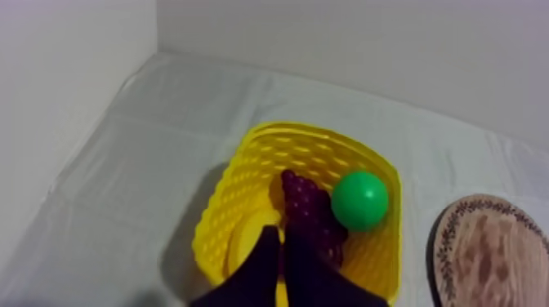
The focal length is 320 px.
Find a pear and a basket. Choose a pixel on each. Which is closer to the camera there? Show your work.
Pear: pixel (360, 200), depth ≈ 33.4 cm
Basket: pixel (244, 188), depth ≈ 38.4 cm
Compare the depths: 33.4 < 38.4
Answer: pear
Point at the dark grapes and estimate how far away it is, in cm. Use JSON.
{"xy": [304, 204], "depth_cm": 37.5}
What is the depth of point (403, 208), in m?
0.44
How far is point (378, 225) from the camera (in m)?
0.34
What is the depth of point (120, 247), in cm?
35.4
